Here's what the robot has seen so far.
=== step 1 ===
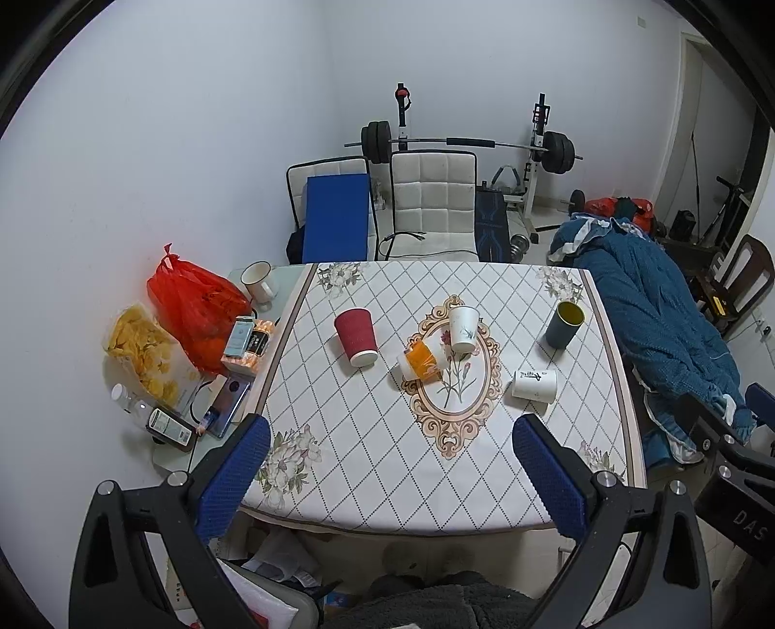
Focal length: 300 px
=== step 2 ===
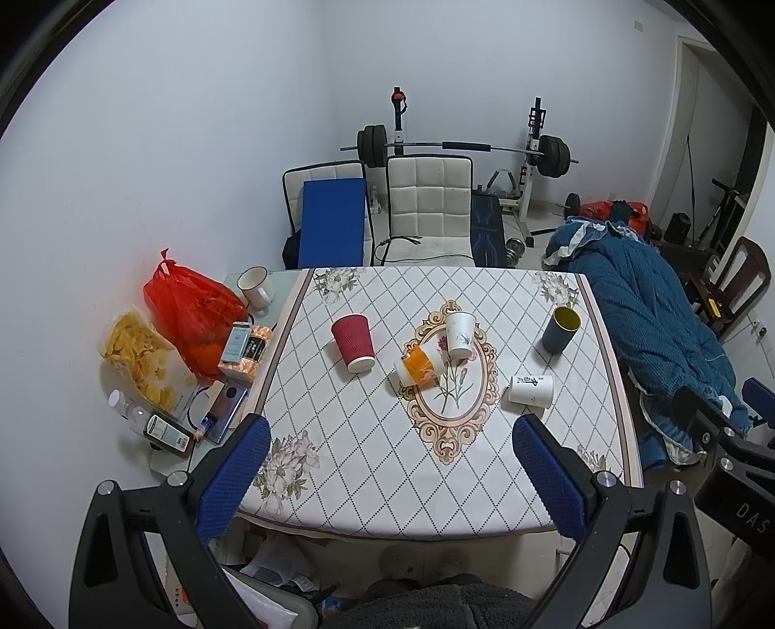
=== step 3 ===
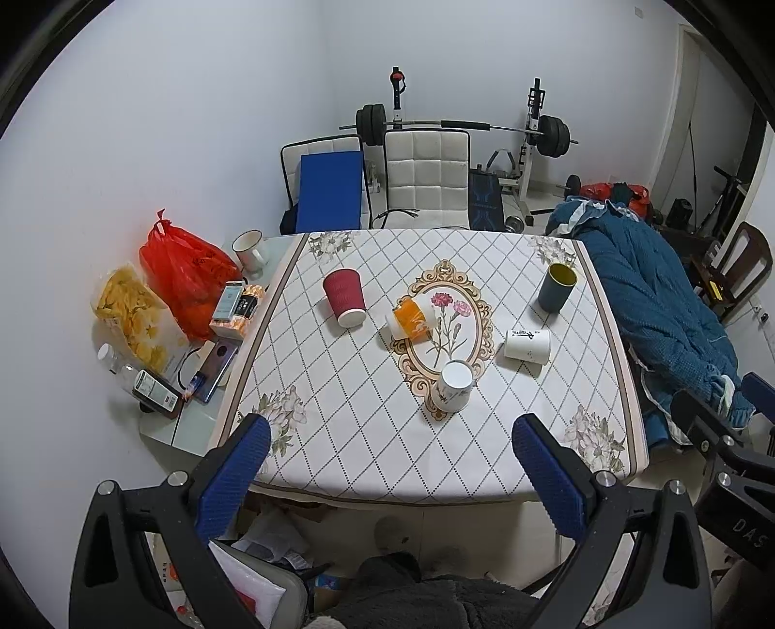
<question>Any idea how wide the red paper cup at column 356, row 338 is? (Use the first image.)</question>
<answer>2.9 inches.</answer>
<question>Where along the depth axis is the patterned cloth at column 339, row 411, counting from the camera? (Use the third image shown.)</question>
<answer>20.9 inches.</answer>
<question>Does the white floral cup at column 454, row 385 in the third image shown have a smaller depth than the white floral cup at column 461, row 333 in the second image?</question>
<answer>Yes.</answer>
